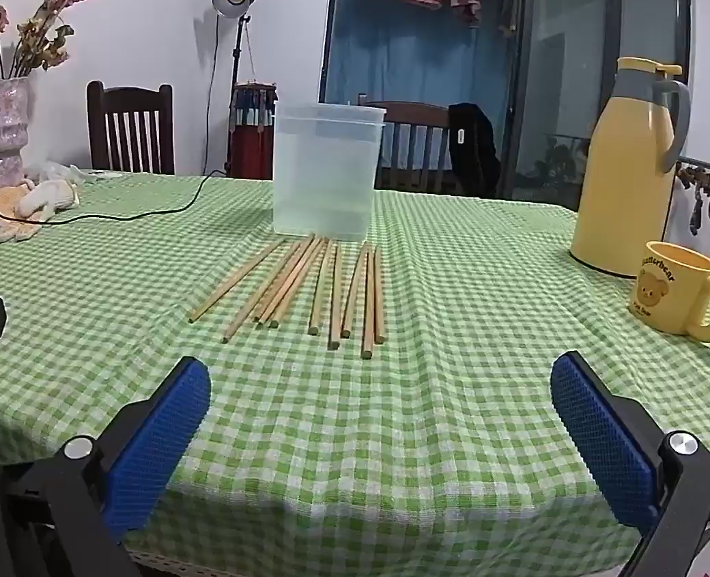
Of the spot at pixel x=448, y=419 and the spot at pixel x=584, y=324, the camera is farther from the spot at pixel x=584, y=324.
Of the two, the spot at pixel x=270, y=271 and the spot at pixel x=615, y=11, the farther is the spot at pixel x=615, y=11.
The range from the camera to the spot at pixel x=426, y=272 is 459 millimetres.
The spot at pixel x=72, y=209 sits 568 millimetres from the camera.
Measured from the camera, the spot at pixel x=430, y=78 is 2992 millimetres away.
